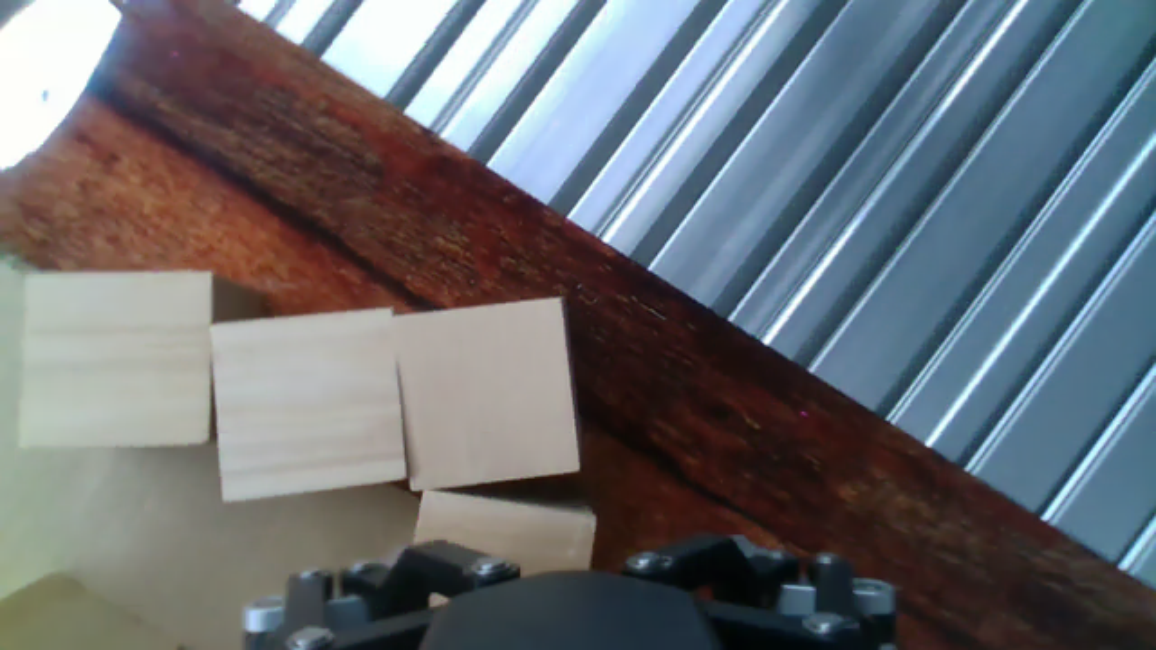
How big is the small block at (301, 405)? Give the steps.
Real size: about 5.9 cm
Edge pixels: (217, 413), (398, 396)
Size in pixels = sqrt((398 - 217)^2 + (413 - 396)^2) = 182 px
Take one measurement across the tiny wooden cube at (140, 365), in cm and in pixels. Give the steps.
Real size: about 5.7 cm
Edge pixels: (140, 273), (140, 445)
Size in pixels = 445 - 273 = 172 px
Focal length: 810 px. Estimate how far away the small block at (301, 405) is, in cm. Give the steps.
Depth = focal length * real size / size in pixels = 810 * 5.9 / 182 = 26.3 cm
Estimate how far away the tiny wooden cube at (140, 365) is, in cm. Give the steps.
Depth = focal length * real size / size in pixels = 810 * 5.7 / 172 = 26.8 cm
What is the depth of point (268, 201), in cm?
33.4
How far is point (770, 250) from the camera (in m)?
0.340
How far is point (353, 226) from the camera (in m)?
0.335
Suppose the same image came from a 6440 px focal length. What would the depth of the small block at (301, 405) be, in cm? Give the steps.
Depth = focal length * real size / size in pixels = 6440 * 5.9 / 182 = 208.8 cm
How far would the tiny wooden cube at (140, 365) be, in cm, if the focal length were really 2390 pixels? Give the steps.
Depth = focal length * real size / size in pixels = 2390 * 5.7 / 172 = 79.2 cm
